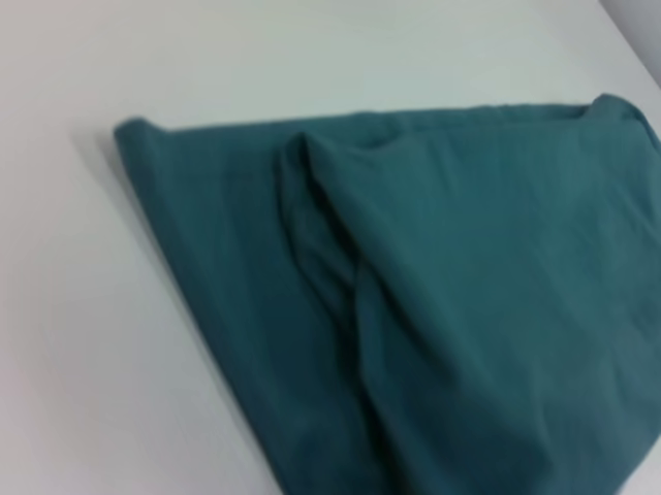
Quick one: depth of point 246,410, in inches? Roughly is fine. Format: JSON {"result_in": 9}
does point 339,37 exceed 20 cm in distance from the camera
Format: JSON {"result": true}
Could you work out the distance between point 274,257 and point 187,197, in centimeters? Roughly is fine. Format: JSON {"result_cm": 4}
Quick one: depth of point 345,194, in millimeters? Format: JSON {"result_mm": 266}
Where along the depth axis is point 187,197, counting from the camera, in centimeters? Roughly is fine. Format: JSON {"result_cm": 24}
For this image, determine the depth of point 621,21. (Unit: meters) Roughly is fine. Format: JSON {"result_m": 0.92}
